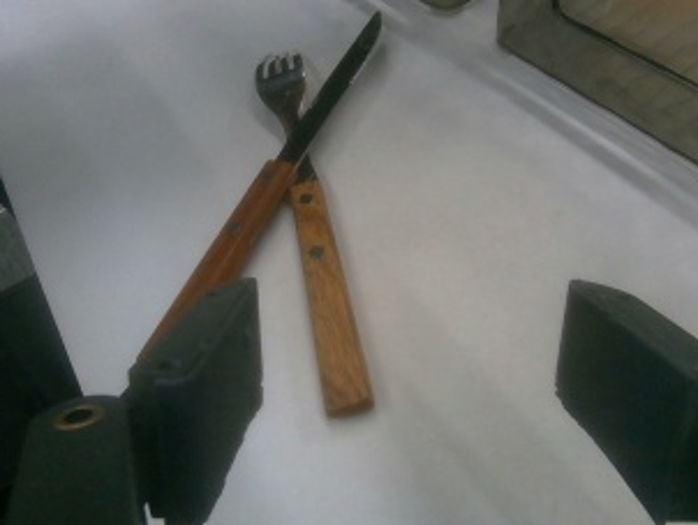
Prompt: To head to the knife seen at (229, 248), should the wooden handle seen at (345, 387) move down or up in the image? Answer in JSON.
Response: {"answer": "up"}

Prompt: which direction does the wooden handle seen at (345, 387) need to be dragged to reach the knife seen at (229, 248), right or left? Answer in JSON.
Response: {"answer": "left"}

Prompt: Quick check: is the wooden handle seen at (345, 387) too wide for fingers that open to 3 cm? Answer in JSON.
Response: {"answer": false}

